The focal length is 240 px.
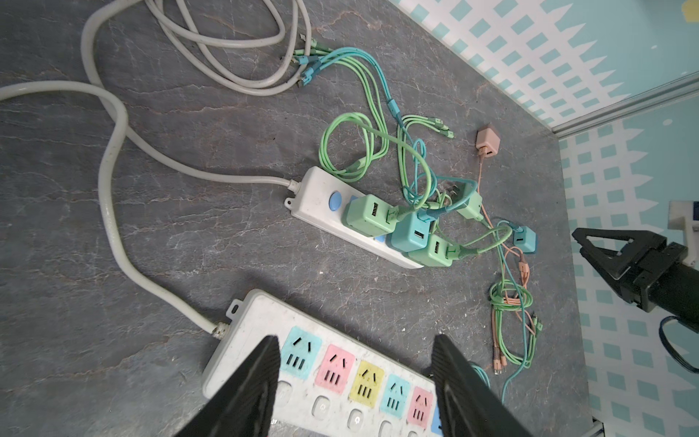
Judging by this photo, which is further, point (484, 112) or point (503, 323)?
point (484, 112)

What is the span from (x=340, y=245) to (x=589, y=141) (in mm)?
845

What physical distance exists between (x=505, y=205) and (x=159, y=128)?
22.57 inches

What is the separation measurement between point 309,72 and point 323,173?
119 millimetres

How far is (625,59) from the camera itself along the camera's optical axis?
53.3 cm

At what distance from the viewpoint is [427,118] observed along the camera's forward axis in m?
0.41

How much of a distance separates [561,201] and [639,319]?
298 mm

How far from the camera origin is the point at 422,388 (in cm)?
28.8

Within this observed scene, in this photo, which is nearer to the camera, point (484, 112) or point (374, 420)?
point (374, 420)

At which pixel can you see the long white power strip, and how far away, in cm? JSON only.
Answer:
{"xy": [340, 378], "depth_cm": 23.8}

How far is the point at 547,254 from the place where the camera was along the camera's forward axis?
578 millimetres

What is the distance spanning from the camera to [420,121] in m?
0.40

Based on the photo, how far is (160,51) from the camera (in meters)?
0.23

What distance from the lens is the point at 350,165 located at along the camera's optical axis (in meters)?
0.32

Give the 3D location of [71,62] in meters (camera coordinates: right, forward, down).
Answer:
(-0.224, 0.194, -0.110)

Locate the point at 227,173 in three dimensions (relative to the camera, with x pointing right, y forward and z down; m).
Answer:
(-0.125, 0.241, -0.034)

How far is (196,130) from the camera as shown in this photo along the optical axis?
0.762ft

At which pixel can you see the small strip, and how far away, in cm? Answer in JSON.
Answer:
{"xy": [318, 197], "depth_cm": 25.5}
